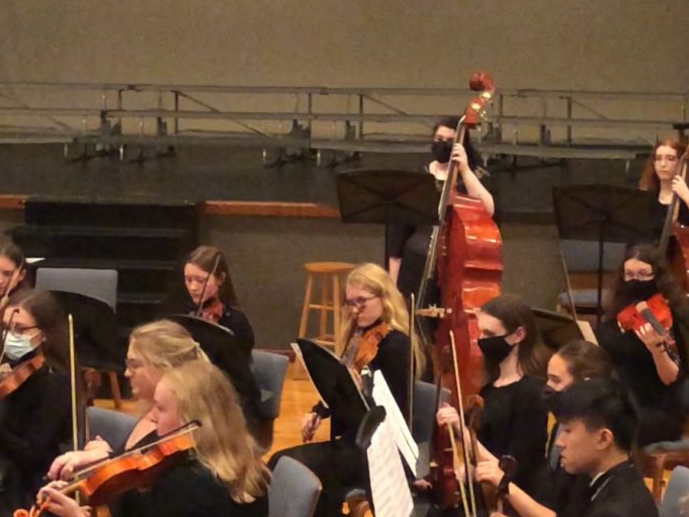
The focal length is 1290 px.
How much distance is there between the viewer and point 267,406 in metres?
5.05

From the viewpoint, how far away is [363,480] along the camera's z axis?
4642 mm

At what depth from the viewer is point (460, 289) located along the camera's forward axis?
229 inches

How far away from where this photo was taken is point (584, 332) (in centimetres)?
496

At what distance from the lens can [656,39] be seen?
10.9m

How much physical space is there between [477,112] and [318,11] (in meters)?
5.57

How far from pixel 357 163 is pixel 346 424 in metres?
5.24

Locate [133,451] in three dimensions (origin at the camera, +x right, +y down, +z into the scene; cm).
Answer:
(-57, 52, 350)

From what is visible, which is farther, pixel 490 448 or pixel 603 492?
pixel 490 448

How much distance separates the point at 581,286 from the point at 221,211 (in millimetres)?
2247

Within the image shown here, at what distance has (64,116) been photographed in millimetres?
11717

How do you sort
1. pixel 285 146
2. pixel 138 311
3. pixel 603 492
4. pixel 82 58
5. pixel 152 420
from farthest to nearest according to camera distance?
pixel 82 58
pixel 285 146
pixel 138 311
pixel 152 420
pixel 603 492

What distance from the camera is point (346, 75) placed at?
11352 mm

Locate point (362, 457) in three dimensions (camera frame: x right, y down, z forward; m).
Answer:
(0.07, 0.71, 4.62)

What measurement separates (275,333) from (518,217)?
1.72 meters

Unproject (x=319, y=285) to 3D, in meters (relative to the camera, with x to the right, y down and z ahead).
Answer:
(-0.16, 0.17, 8.19)

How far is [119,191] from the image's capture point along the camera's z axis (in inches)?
339

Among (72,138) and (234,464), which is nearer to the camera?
(234,464)

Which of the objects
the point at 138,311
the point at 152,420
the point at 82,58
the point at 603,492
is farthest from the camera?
the point at 82,58

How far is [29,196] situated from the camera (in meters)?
8.19

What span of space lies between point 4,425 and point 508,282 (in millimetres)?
4006

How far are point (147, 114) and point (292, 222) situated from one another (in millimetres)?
2496

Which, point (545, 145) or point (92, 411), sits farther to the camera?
point (545, 145)
